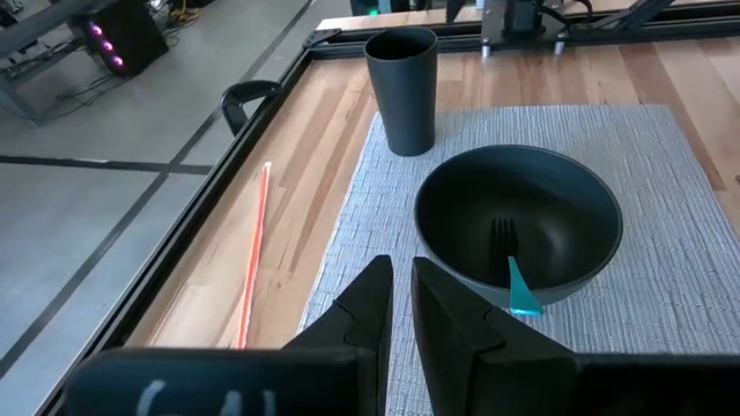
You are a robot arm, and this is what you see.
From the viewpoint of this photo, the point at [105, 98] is 2947 millimetres away.
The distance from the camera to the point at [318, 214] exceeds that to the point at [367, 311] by 376 millimetres.
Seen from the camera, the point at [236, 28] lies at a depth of 3519 millimetres.
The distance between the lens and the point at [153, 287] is 410 millimetres.
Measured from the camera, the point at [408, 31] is 421 millimetres away.
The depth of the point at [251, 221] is 462 millimetres.
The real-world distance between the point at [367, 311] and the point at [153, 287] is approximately 422 millimetres.
